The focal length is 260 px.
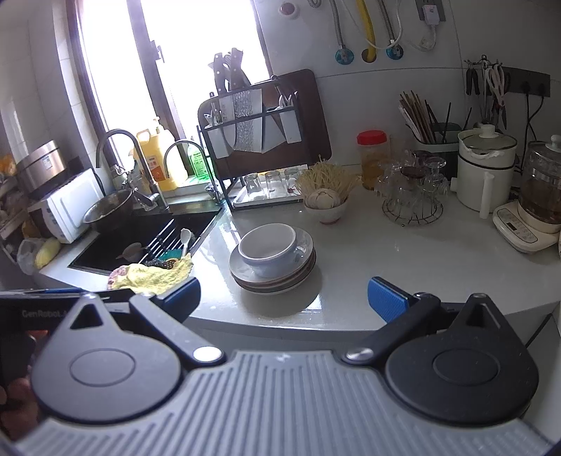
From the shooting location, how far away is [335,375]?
0.048 m

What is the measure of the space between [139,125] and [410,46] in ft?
4.061

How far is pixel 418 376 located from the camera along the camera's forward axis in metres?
0.043

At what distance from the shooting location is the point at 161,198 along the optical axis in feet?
3.311

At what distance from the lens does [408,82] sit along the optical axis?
2.170 feet

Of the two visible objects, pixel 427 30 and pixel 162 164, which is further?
pixel 162 164

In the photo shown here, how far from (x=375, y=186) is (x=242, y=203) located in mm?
434

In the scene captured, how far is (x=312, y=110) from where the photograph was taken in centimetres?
74.3

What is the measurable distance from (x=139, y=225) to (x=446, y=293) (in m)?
1.218

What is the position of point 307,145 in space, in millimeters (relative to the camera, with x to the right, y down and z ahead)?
(67, -195, 711)

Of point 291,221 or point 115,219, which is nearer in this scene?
point 291,221

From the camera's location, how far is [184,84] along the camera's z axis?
949mm

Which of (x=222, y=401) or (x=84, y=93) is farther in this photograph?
(x=84, y=93)

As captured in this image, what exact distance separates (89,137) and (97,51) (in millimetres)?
514

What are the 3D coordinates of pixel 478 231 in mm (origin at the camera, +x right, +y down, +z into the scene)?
(470, 41, 496)

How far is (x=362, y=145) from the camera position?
73.6 centimetres

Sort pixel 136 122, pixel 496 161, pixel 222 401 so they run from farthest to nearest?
pixel 136 122 → pixel 496 161 → pixel 222 401

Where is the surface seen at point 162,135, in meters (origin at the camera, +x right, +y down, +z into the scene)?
(-0.528, -0.342, 1.004)

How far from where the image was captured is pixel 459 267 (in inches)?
17.13

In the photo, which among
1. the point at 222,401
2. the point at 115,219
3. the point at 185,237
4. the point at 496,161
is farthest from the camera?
the point at 115,219

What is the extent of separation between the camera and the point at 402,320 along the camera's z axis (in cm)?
7.0

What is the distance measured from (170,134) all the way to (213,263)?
28.32 inches

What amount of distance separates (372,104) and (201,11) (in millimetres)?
742
